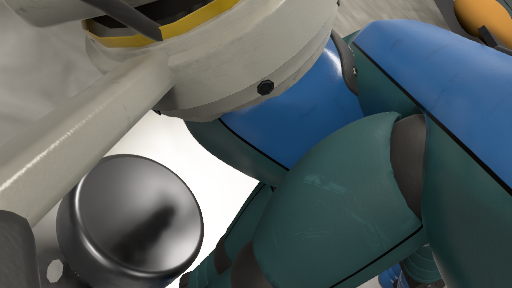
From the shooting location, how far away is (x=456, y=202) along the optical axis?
6.7cm

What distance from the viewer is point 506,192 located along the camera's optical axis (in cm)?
6.0

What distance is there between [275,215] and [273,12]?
0.139 feet

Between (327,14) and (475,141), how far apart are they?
0.04m

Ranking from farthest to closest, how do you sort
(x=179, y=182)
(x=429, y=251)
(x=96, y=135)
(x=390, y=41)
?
(x=179, y=182), (x=429, y=251), (x=390, y=41), (x=96, y=135)

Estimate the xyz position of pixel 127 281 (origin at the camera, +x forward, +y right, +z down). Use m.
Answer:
(0.176, -0.051, 0.055)

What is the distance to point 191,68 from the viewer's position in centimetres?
8.7

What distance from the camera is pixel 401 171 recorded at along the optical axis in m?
0.08

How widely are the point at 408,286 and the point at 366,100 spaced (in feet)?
0.39

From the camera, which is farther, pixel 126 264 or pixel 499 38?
pixel 499 38

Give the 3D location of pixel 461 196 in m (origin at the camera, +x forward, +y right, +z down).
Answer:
(0.066, 0.031, 0.008)

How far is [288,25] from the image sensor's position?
3.46 inches

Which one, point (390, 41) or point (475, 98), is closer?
point (475, 98)

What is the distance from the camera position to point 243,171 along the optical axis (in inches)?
4.86

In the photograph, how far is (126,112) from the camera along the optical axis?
0.231ft

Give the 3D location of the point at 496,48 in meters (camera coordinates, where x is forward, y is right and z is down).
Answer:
(0.097, 0.052, -0.021)

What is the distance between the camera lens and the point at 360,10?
2.577ft

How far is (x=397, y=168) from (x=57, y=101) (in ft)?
0.78

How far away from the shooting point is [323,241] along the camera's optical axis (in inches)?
3.47

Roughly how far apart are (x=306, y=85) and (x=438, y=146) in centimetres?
4.0

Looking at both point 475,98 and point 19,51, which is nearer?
point 475,98

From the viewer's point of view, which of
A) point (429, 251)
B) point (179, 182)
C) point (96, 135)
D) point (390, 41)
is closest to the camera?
point (96, 135)

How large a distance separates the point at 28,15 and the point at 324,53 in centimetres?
6.7
